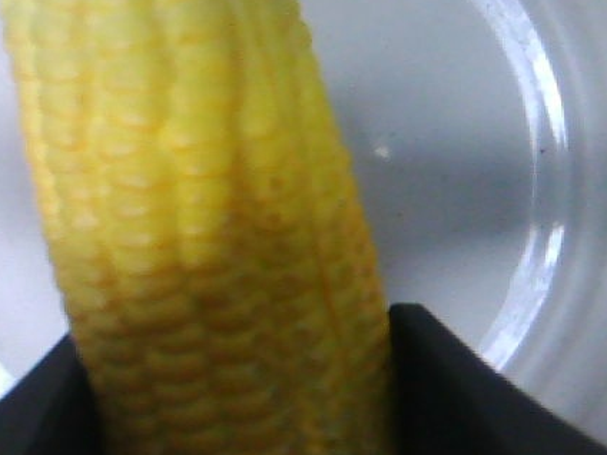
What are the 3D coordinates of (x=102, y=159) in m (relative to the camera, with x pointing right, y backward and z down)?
(-0.024, -0.083, -0.008)

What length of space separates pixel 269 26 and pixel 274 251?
1.11 inches

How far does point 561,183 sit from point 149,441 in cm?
10.6

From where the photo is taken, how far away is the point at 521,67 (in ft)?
0.497

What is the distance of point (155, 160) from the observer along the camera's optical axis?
0.082 metres

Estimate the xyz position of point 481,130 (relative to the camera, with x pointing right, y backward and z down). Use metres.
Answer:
(0.039, -0.157, -0.021)

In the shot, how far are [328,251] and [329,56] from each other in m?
0.071

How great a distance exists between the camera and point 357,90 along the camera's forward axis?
154mm

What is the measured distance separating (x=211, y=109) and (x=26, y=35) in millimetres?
24

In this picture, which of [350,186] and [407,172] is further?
[407,172]

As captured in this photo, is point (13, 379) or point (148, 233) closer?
point (148, 233)

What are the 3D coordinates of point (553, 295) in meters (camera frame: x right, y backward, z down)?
(0.056, -0.165, 0.015)

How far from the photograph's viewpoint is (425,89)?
15.4 cm

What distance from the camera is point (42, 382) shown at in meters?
0.091

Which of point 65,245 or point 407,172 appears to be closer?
point 65,245

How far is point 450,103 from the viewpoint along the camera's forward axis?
15.5 centimetres

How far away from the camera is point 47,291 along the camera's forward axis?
165 mm

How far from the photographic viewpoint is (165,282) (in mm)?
87

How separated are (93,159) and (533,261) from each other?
4.45 inches

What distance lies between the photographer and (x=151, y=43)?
80mm
